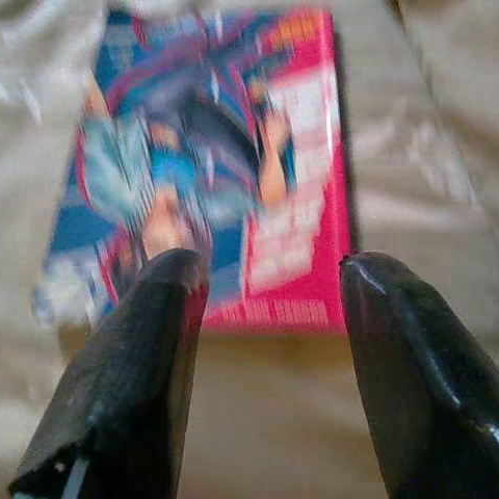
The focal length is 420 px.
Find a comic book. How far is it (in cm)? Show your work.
Position in the image: (208, 153)
Edges: (69, 170), (343, 170)
Size in the image = 343 − 69 = 274 px
True size ≈ 14.7 cm
Depth = focal length × true size / size in the image = 420 × 14.7 / 274 = 22.5 cm
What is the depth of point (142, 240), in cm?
20.0
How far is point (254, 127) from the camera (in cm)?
22.3
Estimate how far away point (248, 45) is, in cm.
25.0
